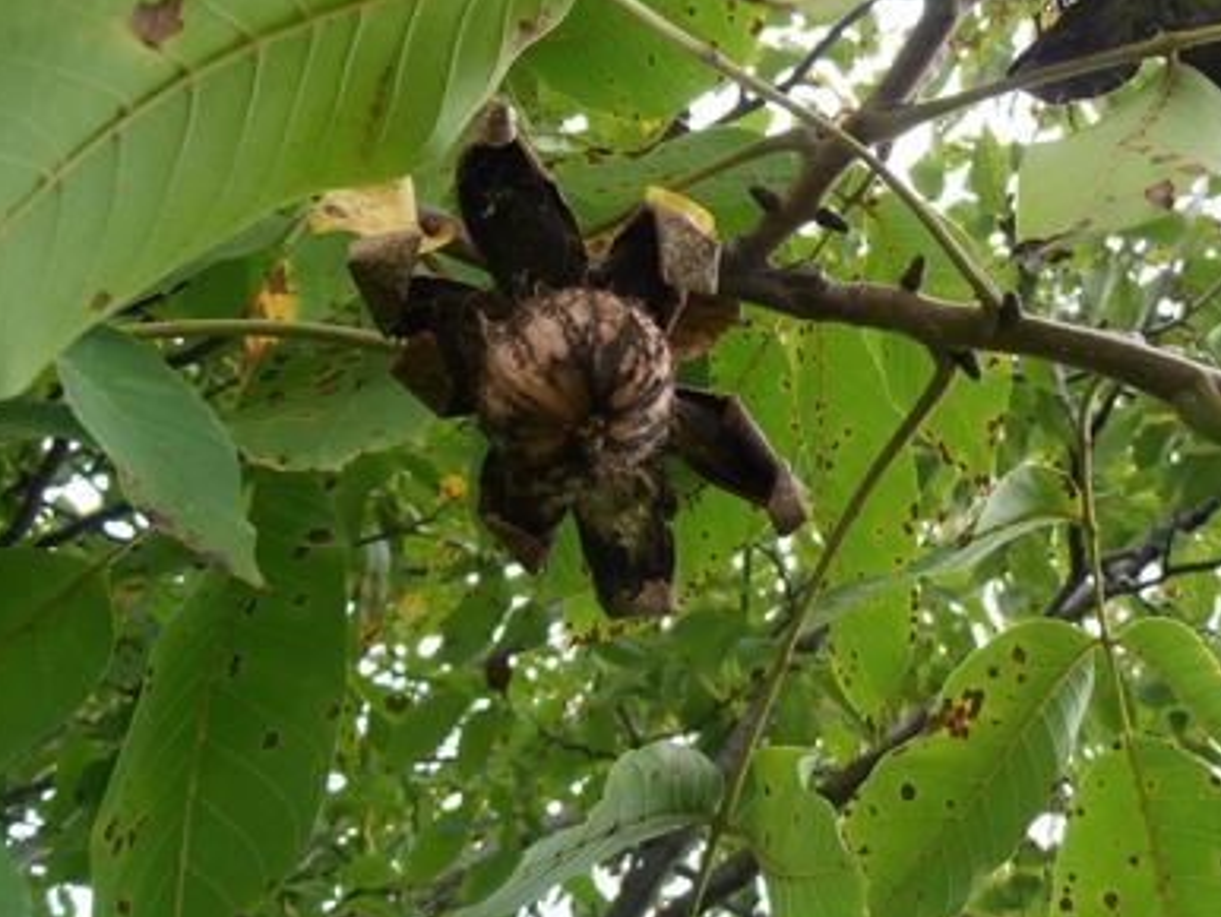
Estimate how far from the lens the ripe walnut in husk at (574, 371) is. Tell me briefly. The depth is 0.425 m.
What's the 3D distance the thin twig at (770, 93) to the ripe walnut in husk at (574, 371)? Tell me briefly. It comes to 0.057 m.
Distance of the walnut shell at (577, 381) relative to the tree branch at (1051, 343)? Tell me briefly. Approximately 0.086 m.
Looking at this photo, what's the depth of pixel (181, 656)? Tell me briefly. The depth is 0.484 m.
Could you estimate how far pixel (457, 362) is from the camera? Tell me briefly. 0.437 m.
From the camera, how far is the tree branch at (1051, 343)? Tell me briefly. I'd say 0.455 m.
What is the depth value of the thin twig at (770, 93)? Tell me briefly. Close to 0.419 m.
